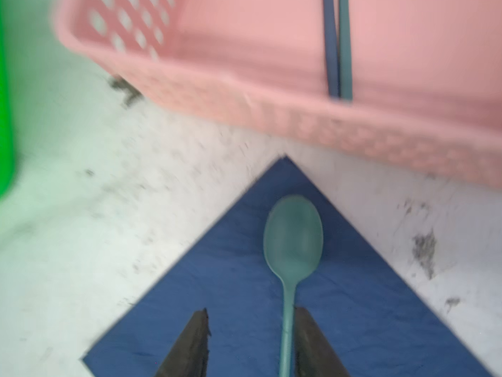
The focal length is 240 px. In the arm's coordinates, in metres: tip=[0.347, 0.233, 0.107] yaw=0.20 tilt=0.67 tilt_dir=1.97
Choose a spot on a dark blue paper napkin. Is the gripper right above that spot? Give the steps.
Dark blue paper napkin: pixel (372, 310)
Spot straight below the gripper: (261, 281)
Offset right in the picture ≈ 0.073 m
Offset up in the picture ≈ -0.017 m
Picture right, in the arm's axes = (cos(yaw), sin(yaw)) = (cos(0.20), sin(0.20)) = (0.980, 0.199)
Picture up, in the arm's axes = (-sin(yaw), cos(yaw)) = (-0.199, 0.980)
Move = offset right * picture right + offset up * picture up = 0.073 * (0.980, 0.199) + (-0.017) * (-0.199, 0.980) = (0.075, -0.002) m
Target = tip + move = (0.347, 0.233) + (0.075, -0.002) = (0.422, 0.231) m
Length of the move = sqrt(0.075^2 + (-0.002)^2) = 0.075 m
Lined up (within 0.02 m)? 0.075 >= 0.02, so no
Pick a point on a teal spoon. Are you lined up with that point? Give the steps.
Teal spoon: pixel (292, 236)
Spot straight below the gripper: (261, 281)
Offset right in the picture ≈ 0.022 m
Offset up in the picture ≈ 0.029 m
Picture right, in the arm's axes = (cos(yaw), sin(yaw)) = (cos(0.20), sin(0.20)) = (0.980, 0.199)
Picture up, in the arm's axes = (-sin(yaw), cos(yaw)) = (-0.199, 0.980)
Move = offset right * picture right + offset up * picture up = 0.022 * (0.980, 0.199) + 0.029 * (-0.199, 0.980) = (0.016, 0.033) m
Target = tip + move = (0.347, 0.233) + (0.016, 0.033) = (0.363, 0.266) m
Length of the move = sqrt(0.016^2 + 0.033^2) = 0.037 m
Lined up (within 0.02 m)? 0.037 >= 0.02, so no
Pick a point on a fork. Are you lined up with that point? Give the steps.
Fork: pixel (330, 43)
Spot straight below the gripper: (261, 281)
Offset right in the picture ≈ 0.056 m
Offset up in the picture ≈ 0.162 m
Picture right, in the arm's axes = (cos(yaw), sin(yaw)) = (cos(0.20), sin(0.20)) = (0.980, 0.199)
Picture up, in the arm's axes = (-sin(yaw), cos(yaw)) = (-0.199, 0.980)
Move = offset right * picture right + offset up * picture up = 0.056 * (0.980, 0.199) + 0.162 * (-0.199, 0.980) = (0.023, 0.170) m
Target = tip + move = (0.347, 0.233) + (0.023, 0.170) = (0.370, 0.403) m
Length of the move = sqrt(0.023^2 + 0.170^2) = 0.172 m
Lined up (within 0.02 m)? 0.172 >= 0.02, so no
